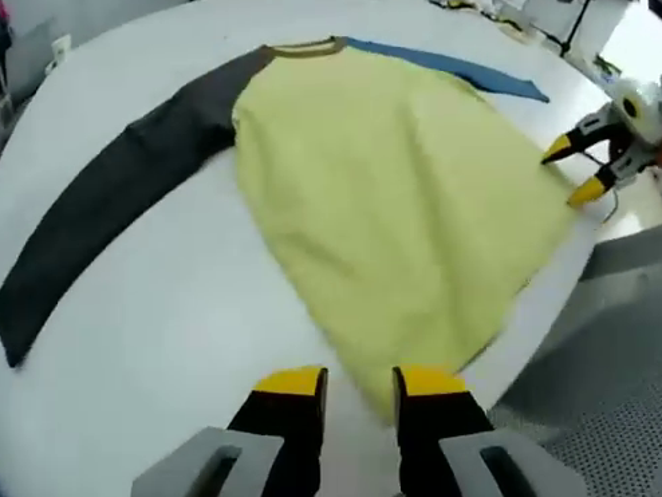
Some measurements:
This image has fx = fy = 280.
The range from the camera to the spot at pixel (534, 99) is 39.3cm.
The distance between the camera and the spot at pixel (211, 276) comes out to 16.6cm.
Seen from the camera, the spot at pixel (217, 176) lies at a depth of 20.5cm.
